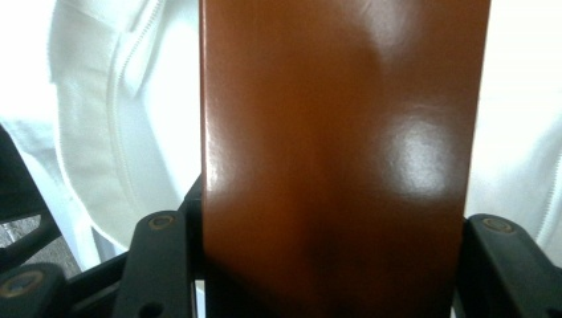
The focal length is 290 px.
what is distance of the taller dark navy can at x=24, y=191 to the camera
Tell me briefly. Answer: This photo doesn't show any taller dark navy can.
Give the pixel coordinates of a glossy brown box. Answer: x=338, y=151
